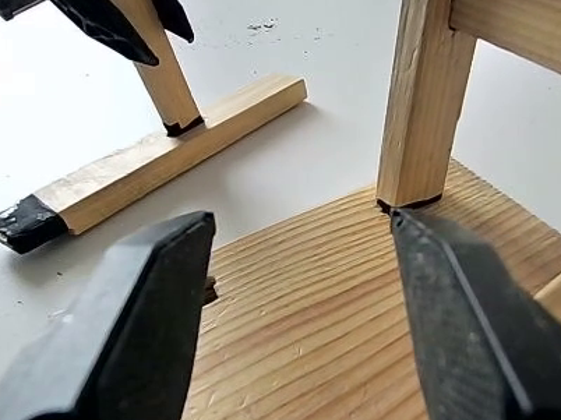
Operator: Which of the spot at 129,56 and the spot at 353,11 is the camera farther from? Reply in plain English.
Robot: Of the spot at 129,56 and the spot at 353,11, the more distant from the viewpoint is the spot at 353,11.
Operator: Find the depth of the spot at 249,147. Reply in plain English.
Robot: Seen from the camera, the spot at 249,147 lies at a depth of 31.2cm.
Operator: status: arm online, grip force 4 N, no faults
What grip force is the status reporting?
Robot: The reported grip force is 4 N.
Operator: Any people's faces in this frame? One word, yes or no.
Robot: No
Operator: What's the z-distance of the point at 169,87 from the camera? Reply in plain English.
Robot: From the lens, the point at 169,87 is about 29.2cm away.
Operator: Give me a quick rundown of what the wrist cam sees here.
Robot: A wide wooden board lies on a white surface, with an upright square wooden post standing on it at the right. At the upper left, another wooden post rises from a wooden bar with a black end, with some dark pointed pieces near the top edge. Two dark gripper fingers come in from the bottom of the frame.
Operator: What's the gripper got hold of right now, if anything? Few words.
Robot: Nothing between the fingers
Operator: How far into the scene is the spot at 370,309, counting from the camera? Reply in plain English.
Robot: The spot at 370,309 lies at roughly 18.1cm from the camera.
